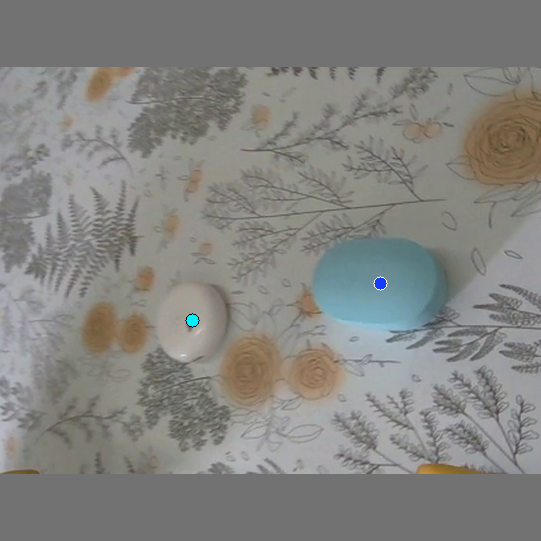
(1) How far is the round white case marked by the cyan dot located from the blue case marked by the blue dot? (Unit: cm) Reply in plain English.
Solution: The segment joining the round white case marked by the cyan dot and the blue case marked by the blue dot has a length of 11.6 centimetres.
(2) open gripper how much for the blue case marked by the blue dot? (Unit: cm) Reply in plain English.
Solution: The blue case marked by the blue dot is roughly 4.1 centimetres across.
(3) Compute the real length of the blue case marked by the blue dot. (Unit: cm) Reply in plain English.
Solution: The real-world length of the blue case marked by the blue dot comes to approximately 6.0 centimetres.
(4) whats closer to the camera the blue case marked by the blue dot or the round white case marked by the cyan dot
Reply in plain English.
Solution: Of the blue case marked by the blue dot and the round white case marked by the cyan dot, the camera is closer to the blue case.
